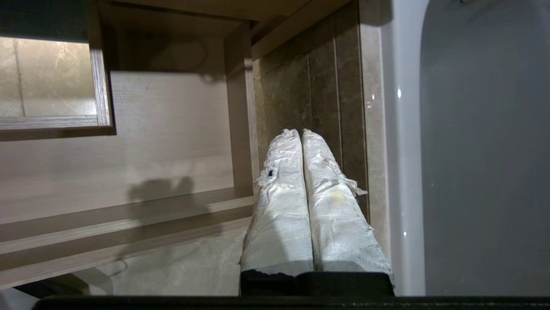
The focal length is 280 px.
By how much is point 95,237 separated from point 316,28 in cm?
53.8

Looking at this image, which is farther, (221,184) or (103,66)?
(221,184)

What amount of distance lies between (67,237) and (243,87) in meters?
0.400

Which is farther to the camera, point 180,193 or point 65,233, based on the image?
point 180,193

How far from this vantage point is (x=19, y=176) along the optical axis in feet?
1.603

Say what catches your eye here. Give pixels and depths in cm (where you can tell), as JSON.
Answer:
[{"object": "dark tiled wall", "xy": [318, 95], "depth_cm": 56.0}, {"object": "white fixture", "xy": [472, 151]}]

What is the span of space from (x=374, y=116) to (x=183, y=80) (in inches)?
16.31

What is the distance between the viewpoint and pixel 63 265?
1.199 ft

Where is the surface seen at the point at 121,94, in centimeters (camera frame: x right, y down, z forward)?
(-31.5, -12.4, 56.2)

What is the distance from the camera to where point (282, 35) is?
56.9cm

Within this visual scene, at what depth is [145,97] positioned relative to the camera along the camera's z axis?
22.93 inches

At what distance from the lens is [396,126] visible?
1.582 feet

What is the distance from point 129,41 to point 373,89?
488 mm

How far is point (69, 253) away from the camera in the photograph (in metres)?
0.381

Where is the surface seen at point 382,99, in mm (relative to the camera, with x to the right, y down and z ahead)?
(186, -98, 486)

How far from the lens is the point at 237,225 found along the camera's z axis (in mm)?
488

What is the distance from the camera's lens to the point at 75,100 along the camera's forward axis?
0.650 metres
